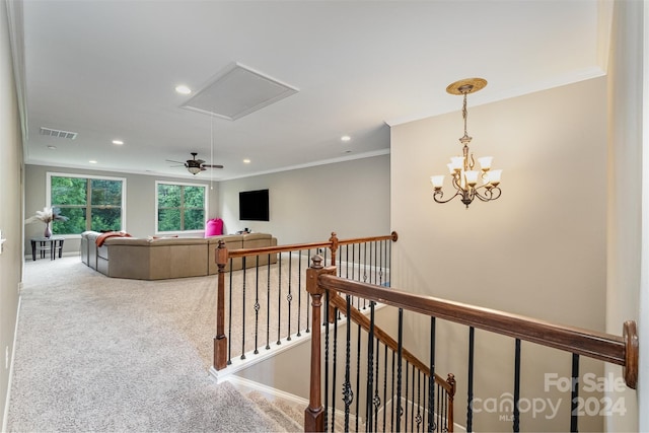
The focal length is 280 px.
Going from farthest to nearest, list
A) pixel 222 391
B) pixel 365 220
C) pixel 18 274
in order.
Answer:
pixel 365 220 → pixel 18 274 → pixel 222 391

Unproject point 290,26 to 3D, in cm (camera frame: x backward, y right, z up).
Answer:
(-190, -23, 129)

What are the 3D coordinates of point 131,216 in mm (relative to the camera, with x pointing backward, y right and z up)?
(-8219, -5676, 0)

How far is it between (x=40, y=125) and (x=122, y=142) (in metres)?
1.11

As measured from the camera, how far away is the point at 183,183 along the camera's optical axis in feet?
30.4

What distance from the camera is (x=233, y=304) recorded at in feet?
12.3

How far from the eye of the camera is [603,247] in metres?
2.45

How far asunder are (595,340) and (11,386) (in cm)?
320

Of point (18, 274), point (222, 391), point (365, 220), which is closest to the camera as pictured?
point (222, 391)

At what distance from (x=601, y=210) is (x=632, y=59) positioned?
2022mm

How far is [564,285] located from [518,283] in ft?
1.17

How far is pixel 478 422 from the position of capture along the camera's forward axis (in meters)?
3.28

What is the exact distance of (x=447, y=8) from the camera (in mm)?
1735

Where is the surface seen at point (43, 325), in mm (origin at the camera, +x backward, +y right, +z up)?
(-2957, -2975, -1147)

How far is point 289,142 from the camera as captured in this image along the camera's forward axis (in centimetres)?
498

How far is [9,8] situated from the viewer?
5.34ft

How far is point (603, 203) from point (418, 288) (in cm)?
197

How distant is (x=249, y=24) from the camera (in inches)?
74.0

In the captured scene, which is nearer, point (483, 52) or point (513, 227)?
point (483, 52)

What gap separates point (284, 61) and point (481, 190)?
7.97 ft

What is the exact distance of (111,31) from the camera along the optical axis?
1.95m

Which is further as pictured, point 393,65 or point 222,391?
point 393,65

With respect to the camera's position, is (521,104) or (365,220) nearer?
(521,104)
